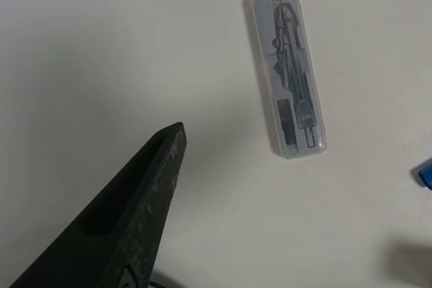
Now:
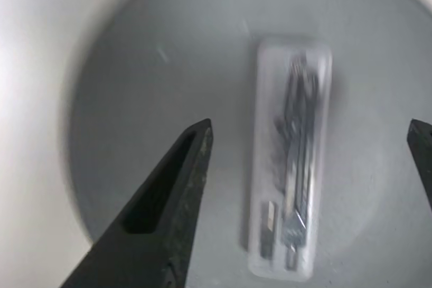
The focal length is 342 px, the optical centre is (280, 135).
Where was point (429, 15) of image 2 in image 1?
[161, 287]
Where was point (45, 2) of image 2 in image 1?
out of view
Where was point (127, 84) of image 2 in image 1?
out of view
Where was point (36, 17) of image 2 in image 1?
out of view
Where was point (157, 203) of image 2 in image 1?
on the gripper
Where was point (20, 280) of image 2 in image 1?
out of view
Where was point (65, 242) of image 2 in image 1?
out of view
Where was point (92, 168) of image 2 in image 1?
out of view
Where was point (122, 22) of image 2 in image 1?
out of view
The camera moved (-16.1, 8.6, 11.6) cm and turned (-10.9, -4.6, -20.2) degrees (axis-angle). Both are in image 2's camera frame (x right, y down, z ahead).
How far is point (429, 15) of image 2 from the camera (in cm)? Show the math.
Same point in image 1: (161, 287)
Lens distortion: small
Corrected for the turn = (161, 287) rotated by (10.9, 4.6, 20.2) degrees = (165, 172)
Parallax in x = 165 - 429 = -264 px
Pixels from centre = 165 - 280 = -115 px
Depth = (focal length * move right - pixels from centre * move ahead) / parallax = (342 * (-16.1) - (-115) * 11.6) / (-264) = (-5506.2 - (-1334)) / (-264) = -4172.2 / (-264) = 15.8 cm
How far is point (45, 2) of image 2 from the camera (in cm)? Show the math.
Same point in image 1: out of view, so can't triangulate
Depth ~ 20.6 cm
